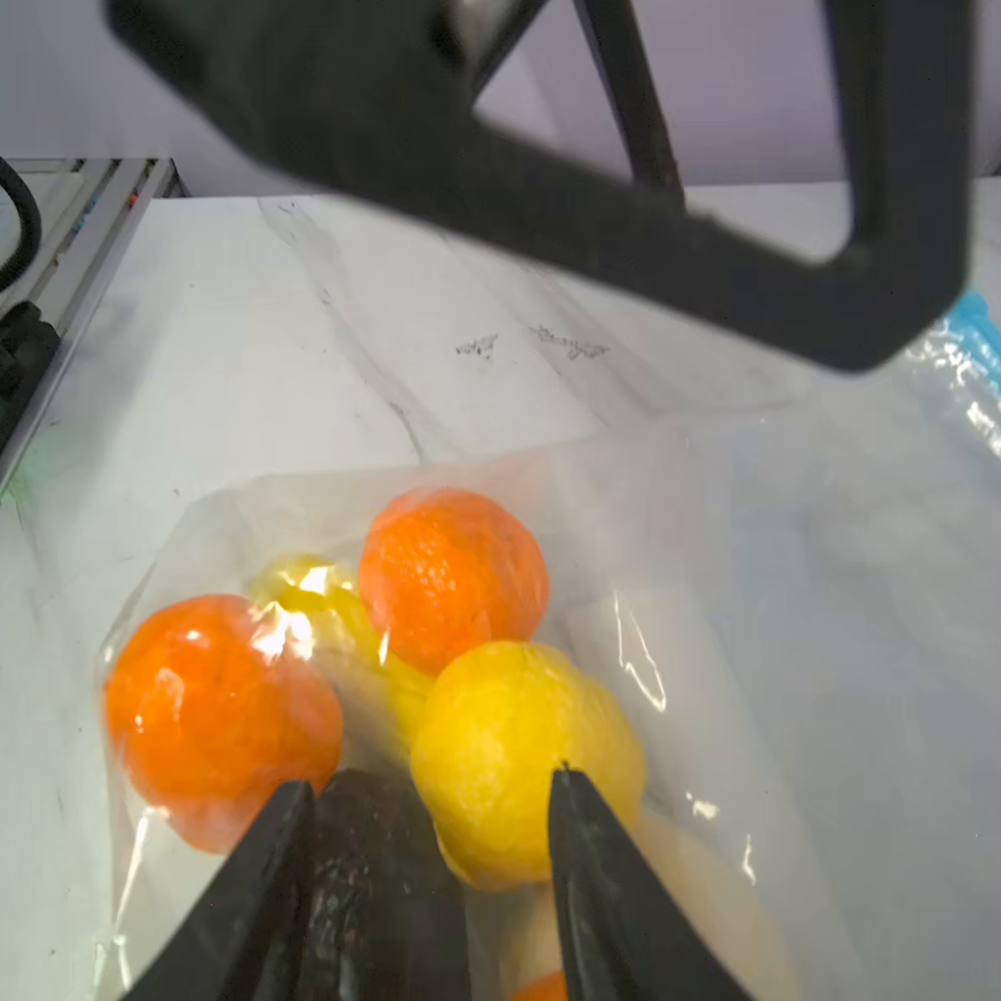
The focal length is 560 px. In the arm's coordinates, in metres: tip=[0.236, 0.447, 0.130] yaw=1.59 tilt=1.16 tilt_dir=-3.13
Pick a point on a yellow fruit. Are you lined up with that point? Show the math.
Yellow fruit: at (510, 736)
Where the gripper would land if lowered straight down: (417, 890)
Error right in the image: about 0.020 m
Error up in the image: about 0.018 m
Image right, in the arm's axes = (cos(yaw), sin(yaw)) = (cos(1.59), sin(1.59)) = (-0.019, 1.000)
Image up, in the arm's axes = (-sin(yaw), cos(yaw)) = (-1.000, -0.019)
Move = error right * image right + error up * image up = 0.020 * (-0.019, 1.000) + 0.018 * (-1.000, -0.019) = (-0.018, 0.020) m
Goal = tip + move = (0.236, 0.447) + (-0.018, 0.020) = (0.218, 0.467) m
Length of the move = sqrt((-0.018)^2 + 0.020^2) = 0.027 m
Lined up (within 0.02 m)? 0.027 >= 0.02, so no
